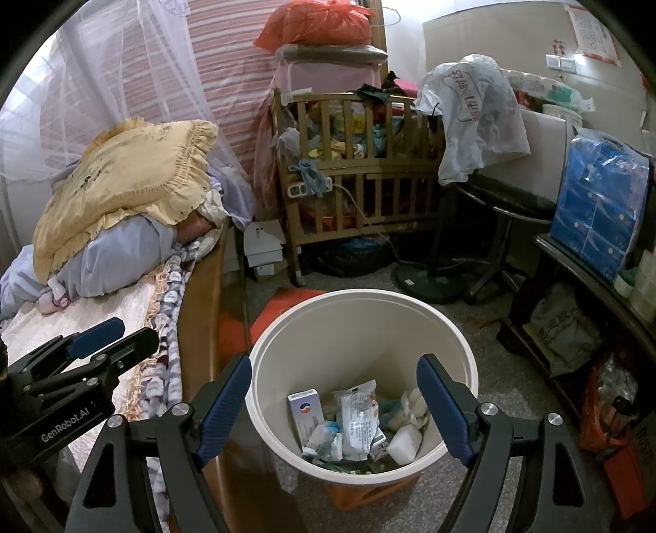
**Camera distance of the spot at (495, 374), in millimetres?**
The spot at (495, 374) sits 700 mm from the camera.

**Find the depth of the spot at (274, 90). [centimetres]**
Seen from the camera, the spot at (274, 90) lies at a depth of 69 cm.

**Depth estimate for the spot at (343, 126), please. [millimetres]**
The spot at (343, 126) lies at roughly 824 mm from the camera.

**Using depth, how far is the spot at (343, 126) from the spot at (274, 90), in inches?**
As the crow flies, the spot at (343, 126) to the spot at (274, 90) is 12 in.

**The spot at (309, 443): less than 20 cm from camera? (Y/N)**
N

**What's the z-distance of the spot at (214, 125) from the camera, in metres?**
The z-distance from the camera to the spot at (214, 125) is 0.58 m.

